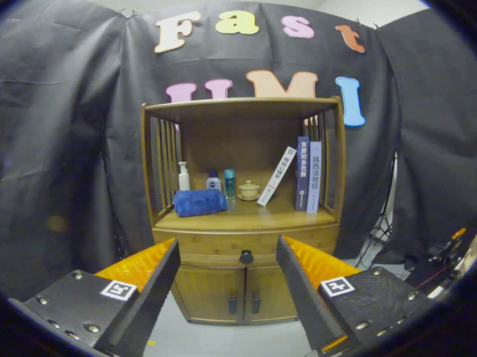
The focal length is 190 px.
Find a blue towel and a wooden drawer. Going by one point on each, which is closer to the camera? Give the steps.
Blue towel: at (204, 202), depth ≈ 61.6 cm
Wooden drawer: at (210, 249), depth ≈ 49.9 cm
Comparison: 49.9 < 61.6
Closer: wooden drawer
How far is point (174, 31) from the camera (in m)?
0.80
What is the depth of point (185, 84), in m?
0.85
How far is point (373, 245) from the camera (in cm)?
121.2
